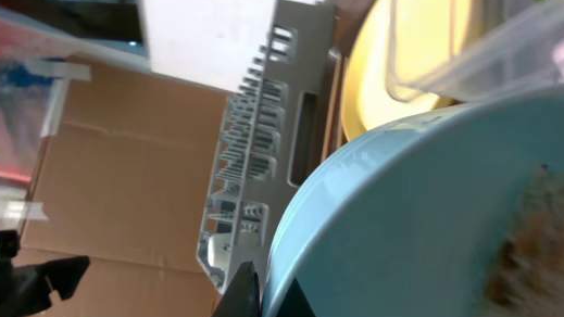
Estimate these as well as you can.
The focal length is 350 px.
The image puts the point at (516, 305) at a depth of 11.9 cm.
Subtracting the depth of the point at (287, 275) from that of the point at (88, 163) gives 96.3 cm.
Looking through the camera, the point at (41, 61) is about 103.2 cm away.
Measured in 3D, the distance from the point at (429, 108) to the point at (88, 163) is 103.2 cm.
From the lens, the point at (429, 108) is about 27.6 cm away.
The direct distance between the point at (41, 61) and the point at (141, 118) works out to 34.3 cm.
